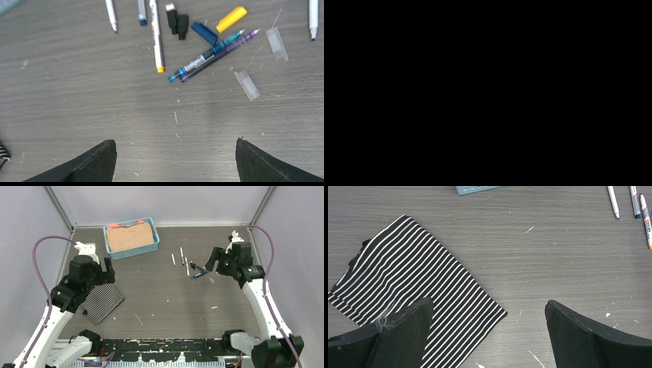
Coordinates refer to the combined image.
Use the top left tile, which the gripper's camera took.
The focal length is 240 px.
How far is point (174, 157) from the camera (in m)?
0.358
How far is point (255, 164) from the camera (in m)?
0.109
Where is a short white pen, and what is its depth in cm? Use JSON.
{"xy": [109, 12], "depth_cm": 36.5}
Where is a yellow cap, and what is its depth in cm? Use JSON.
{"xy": [230, 19], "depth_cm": 30.6}
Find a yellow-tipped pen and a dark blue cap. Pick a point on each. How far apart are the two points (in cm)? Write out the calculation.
Yellow-tipped pen: at (155, 26), depth ≈ 34.2 cm
Dark blue cap: at (203, 31), depth ≈ 31.8 cm
Gap in the image plane ≈ 6.8 cm
Depth gap = 34.2 - 31.8 = 2.4 cm
Straight-line distance = √(gap in the image plane² + depth gap²) = √(6.8² + 2.4²) = 7.2 cm
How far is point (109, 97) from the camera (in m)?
0.385
